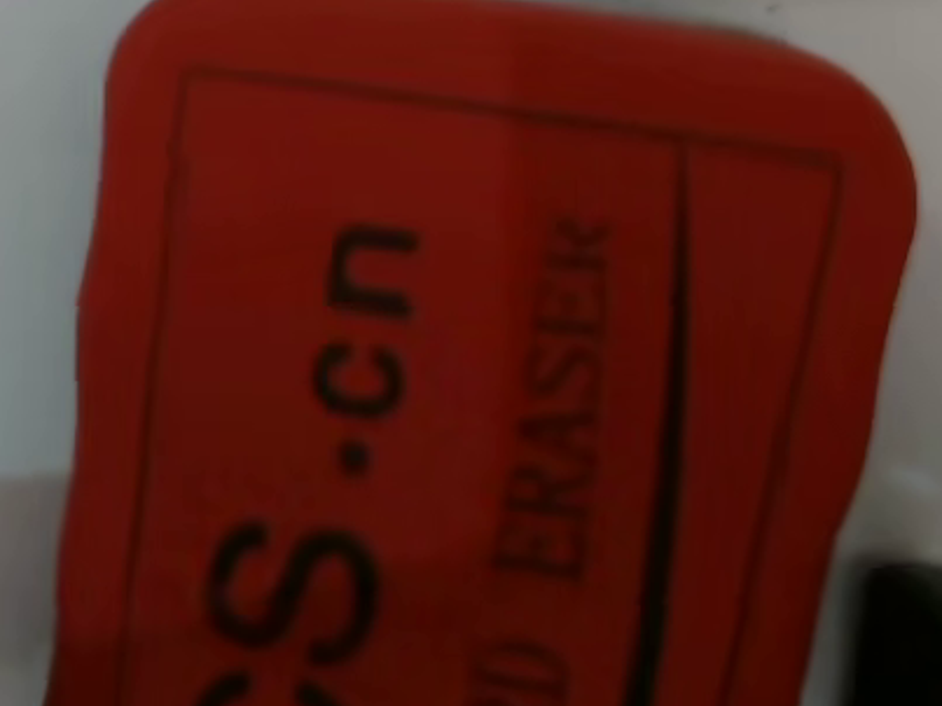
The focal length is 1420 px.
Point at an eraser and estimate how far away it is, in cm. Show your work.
Location: (473, 410)
Opposite edges: (80, 386), (857, 484)
Apparent size = sqrt((857 - 80)**2 + (484 - 386)**2) = 783 px
Physical size ~ 5.5 cm
Distance from the camera = focal length * physical size / apparent size = 1420 * 5.5 / 783 = 10.0 cm
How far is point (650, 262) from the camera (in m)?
0.098
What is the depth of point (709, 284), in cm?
9.8
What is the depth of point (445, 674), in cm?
10.4
